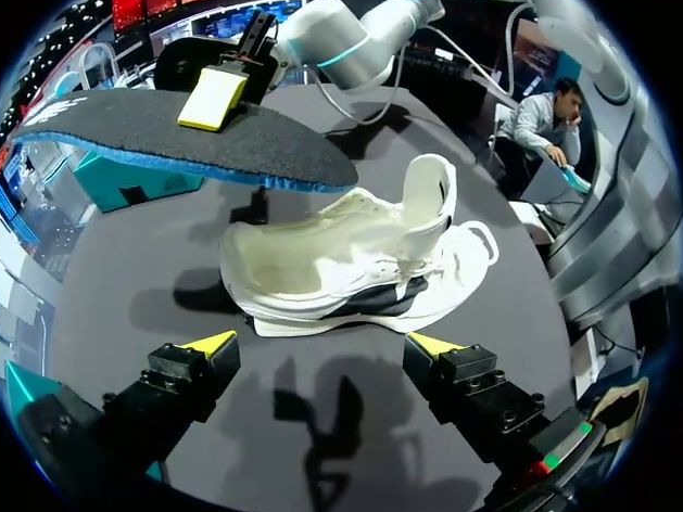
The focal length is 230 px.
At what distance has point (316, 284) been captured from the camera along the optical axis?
0.588 ft

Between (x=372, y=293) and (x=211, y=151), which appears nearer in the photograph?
(x=211, y=151)

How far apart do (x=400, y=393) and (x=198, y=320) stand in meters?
0.240

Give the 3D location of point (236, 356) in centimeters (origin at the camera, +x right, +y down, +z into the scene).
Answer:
(-4.9, 4.8, 9.3)

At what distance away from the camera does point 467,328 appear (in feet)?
0.791

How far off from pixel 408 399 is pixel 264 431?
15.0cm

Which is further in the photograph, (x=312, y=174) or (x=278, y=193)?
(x=278, y=193)

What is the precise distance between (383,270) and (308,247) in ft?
0.219

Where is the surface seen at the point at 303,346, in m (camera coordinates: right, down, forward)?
(-0.039, 0.094, 0.224)

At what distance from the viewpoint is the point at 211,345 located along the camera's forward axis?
0.258ft

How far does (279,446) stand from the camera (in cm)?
16.2

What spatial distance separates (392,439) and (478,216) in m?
0.358

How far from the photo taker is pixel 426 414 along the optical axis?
18.7 cm

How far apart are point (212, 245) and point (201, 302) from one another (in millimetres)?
83

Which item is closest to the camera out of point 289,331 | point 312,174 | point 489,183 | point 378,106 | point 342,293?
point 312,174

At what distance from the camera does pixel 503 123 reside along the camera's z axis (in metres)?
1.063

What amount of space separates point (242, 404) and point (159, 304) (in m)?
0.170

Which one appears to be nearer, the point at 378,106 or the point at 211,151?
the point at 211,151

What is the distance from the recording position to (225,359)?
8.2 centimetres

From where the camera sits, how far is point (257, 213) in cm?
31.7

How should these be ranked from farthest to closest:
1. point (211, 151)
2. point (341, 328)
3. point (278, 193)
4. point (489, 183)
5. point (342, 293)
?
point (489, 183) > point (278, 193) > point (341, 328) > point (342, 293) > point (211, 151)

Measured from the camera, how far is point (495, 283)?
0.276 metres

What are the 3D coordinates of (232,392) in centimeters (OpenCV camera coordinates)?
(-11.1, 14.2, 18.8)
